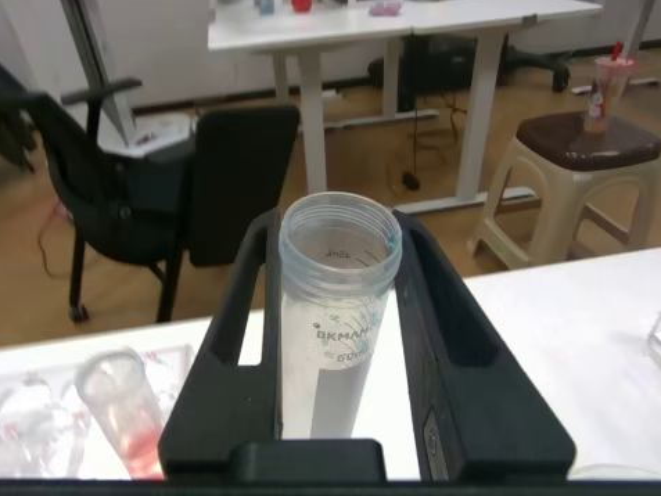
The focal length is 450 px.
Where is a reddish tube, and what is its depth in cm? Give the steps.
Location: (122, 413)
Edge pixels: (100, 427), (158, 404)
Apparent size = sqrt((158 - 100)^2 + (427 - 404)^2) = 62 px
Real size: about 2.8 cm
Distance = focal length * real size / apparent size = 450 * 2.8 / 62 = 20.3 cm
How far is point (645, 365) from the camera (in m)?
0.321
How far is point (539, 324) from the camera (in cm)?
35.8
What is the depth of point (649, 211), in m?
1.179
